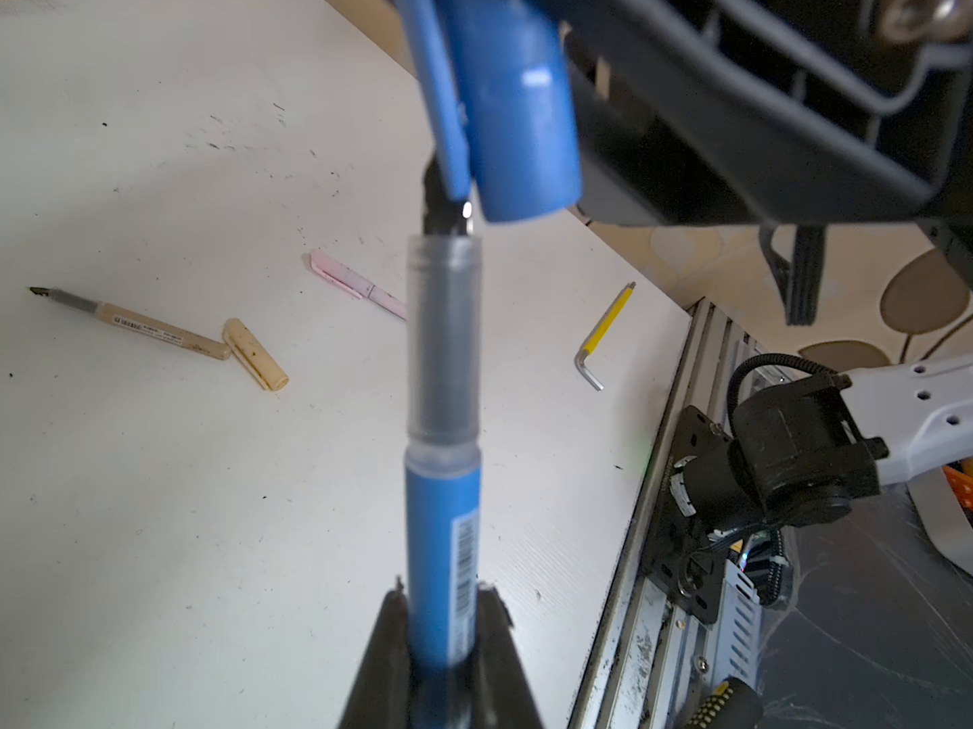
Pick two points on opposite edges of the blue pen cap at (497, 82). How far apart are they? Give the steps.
True size ≈ 1.2 cm
Endpoints: (459, 90), (565, 68)
Apparent size = sqrt((565 - 459)^2 + (90 - 68)^2) = 108 px
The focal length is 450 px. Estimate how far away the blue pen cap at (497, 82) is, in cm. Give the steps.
Distance = focal length * true size / apparent size = 450 * 1.2 / 108 = 5.0 cm
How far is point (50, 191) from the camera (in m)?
0.330
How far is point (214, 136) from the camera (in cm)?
41.9
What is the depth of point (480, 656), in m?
0.073
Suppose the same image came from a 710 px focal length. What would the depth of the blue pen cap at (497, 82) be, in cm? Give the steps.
Distance = focal length * true size / apparent size = 710 * 1.2 / 108 = 7.9 cm
